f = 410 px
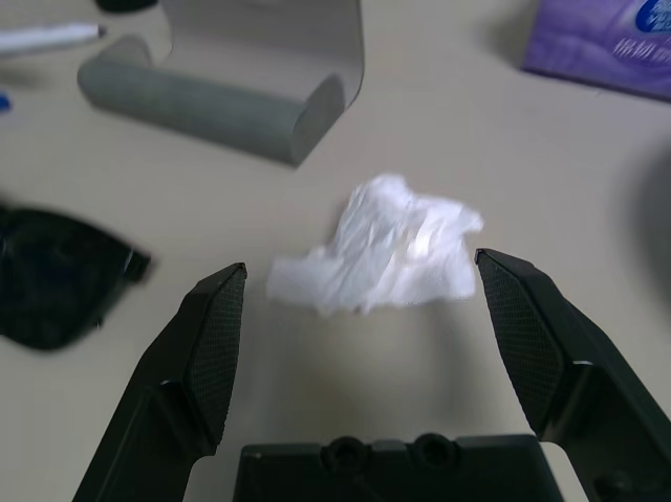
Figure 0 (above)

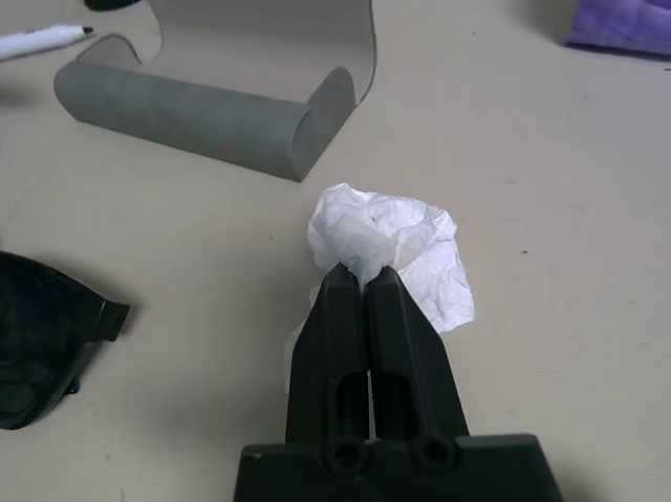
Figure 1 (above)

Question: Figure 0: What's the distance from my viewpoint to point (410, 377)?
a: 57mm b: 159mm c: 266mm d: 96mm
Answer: b

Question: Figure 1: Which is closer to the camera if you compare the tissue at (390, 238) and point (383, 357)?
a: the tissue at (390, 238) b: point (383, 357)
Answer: b

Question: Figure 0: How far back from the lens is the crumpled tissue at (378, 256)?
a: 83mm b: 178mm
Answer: b

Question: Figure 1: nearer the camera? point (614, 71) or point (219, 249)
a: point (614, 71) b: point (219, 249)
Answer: b

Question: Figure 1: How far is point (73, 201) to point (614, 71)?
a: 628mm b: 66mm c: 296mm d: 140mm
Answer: c

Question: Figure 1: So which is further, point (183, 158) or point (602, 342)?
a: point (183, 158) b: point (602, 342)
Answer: a

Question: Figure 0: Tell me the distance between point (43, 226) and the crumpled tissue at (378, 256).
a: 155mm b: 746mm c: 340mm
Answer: a

